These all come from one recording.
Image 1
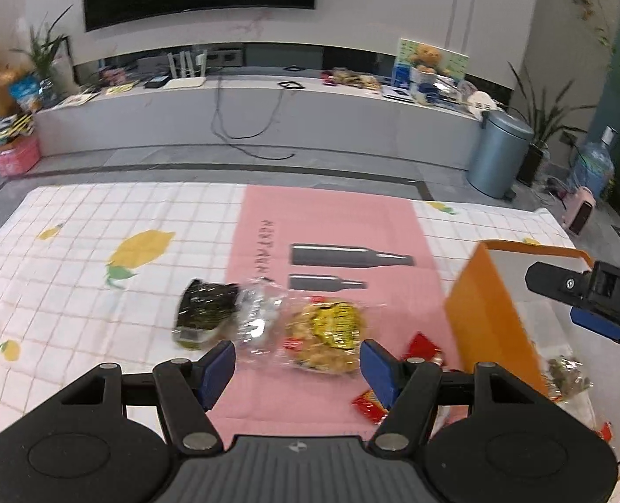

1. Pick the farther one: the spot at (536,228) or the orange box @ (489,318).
The spot at (536,228).
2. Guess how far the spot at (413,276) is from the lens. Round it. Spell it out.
Forty-three centimetres.
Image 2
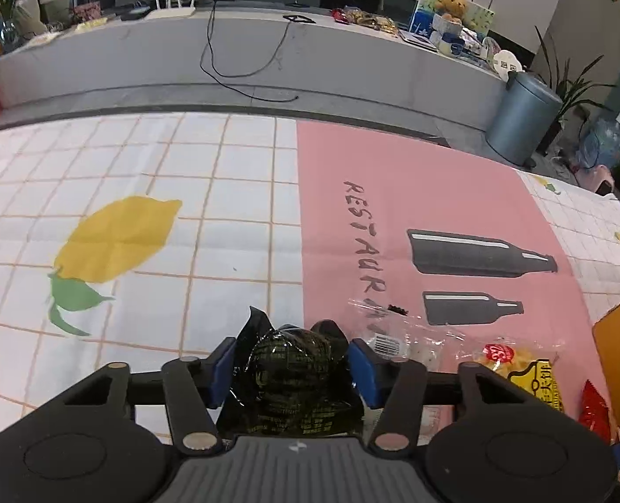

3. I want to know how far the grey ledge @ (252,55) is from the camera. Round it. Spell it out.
One hundred nine centimetres.
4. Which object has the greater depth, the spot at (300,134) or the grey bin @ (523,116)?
The grey bin @ (523,116).
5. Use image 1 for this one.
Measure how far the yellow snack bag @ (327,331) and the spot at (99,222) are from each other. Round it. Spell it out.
Forty-one centimetres.
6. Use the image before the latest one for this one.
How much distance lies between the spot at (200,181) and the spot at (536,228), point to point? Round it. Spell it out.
One hundred eighteen centimetres.
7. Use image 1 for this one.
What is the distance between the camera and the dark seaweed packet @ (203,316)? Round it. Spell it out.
Thirty-three centimetres.
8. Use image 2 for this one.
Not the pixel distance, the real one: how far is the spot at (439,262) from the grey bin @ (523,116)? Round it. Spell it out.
One hundred thirty-two centimetres.
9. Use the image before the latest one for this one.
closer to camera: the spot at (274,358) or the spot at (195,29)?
The spot at (274,358).
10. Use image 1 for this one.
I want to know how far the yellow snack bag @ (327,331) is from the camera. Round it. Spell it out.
Thirty-two centimetres.
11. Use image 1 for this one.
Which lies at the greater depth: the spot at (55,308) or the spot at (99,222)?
The spot at (99,222).
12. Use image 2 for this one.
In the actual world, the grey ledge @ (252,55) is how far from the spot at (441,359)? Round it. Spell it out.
One hundred twenty-six centimetres.
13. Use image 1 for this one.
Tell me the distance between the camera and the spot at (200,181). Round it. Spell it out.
One hundred twenty-seven centimetres.
